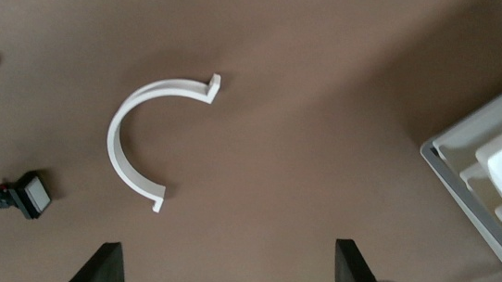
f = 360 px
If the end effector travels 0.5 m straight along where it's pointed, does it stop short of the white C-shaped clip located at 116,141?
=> no
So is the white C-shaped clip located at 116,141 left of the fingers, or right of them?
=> left
